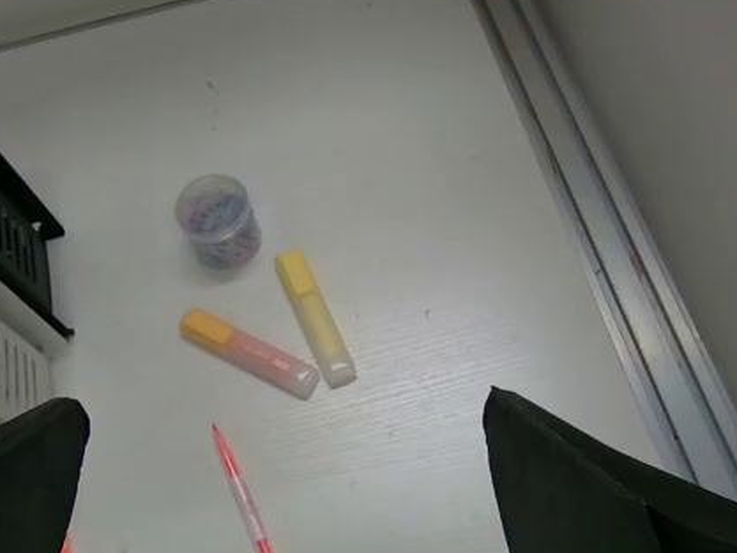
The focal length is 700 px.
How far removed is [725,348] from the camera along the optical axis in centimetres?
52.5

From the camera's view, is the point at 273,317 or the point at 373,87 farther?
the point at 373,87

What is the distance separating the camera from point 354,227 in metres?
0.582

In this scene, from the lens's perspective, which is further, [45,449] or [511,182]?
[511,182]

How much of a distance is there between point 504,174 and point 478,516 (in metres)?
0.282

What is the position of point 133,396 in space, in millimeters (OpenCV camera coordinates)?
(-181, 93, 520)

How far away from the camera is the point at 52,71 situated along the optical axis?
68.8 cm

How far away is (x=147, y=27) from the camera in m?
0.709

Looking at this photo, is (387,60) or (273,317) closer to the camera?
(273,317)

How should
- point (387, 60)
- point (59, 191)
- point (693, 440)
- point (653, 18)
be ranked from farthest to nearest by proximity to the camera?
point (387, 60) > point (59, 191) > point (653, 18) > point (693, 440)

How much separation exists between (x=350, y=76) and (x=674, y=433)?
16.04 inches

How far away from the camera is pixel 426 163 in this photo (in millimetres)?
610

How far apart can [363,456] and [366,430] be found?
2.0 centimetres

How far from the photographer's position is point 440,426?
500mm

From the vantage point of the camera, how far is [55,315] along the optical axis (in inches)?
21.93

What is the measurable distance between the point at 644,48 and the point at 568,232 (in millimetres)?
152

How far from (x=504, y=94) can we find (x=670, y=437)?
1.051 feet

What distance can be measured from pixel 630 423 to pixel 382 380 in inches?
6.89

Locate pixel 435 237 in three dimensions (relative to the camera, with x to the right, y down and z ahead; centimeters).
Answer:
(5.3, -3.1, 57.4)

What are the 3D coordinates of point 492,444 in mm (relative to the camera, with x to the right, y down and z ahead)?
(25, 35, 144)

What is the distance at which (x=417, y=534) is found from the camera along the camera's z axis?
466 mm

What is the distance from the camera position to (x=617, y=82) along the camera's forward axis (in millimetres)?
614

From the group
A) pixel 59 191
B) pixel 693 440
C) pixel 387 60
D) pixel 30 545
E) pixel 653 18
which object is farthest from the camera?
pixel 387 60
